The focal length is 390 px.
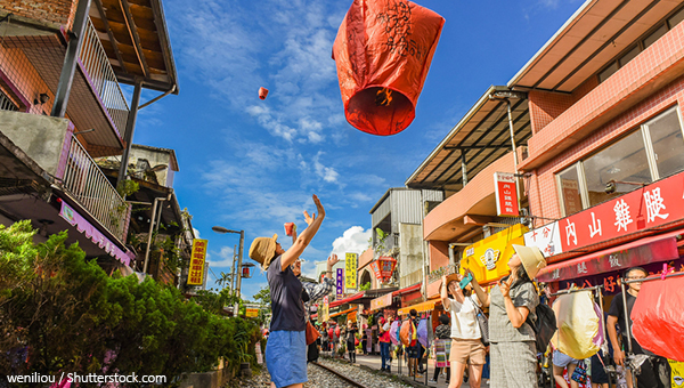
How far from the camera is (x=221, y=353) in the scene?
289 inches

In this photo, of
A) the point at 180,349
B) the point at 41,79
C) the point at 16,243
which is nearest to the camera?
the point at 16,243

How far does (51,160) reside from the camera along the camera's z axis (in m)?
6.60

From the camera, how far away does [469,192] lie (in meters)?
16.7

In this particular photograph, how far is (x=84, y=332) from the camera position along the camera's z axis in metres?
2.92

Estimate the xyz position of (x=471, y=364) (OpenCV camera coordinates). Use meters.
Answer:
(1.73, 2.27, 5.15)

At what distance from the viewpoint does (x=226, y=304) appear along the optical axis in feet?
49.9

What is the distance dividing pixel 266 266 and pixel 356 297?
23.7 metres

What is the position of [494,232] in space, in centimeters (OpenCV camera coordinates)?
(713, 179, 1808)

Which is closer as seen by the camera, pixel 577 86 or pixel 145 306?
pixel 145 306

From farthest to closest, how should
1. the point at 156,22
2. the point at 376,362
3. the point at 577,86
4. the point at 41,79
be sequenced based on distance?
the point at 376,362 → the point at 577,86 → the point at 156,22 → the point at 41,79

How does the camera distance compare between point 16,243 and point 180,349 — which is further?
point 180,349

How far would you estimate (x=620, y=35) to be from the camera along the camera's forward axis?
10.6 meters

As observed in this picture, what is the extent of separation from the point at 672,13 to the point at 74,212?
14.3 metres

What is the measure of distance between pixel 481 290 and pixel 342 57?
2.93 metres

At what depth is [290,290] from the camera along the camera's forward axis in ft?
10.5

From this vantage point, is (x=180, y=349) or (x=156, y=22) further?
(x=156, y=22)

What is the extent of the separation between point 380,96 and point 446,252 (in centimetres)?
1964

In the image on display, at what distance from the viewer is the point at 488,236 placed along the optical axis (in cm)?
1572

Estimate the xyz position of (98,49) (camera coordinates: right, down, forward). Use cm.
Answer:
(-609, -361, 966)

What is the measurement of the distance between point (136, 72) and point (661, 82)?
14.7 m

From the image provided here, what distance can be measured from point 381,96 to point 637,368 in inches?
145

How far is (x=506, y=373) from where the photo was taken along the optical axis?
3215 millimetres
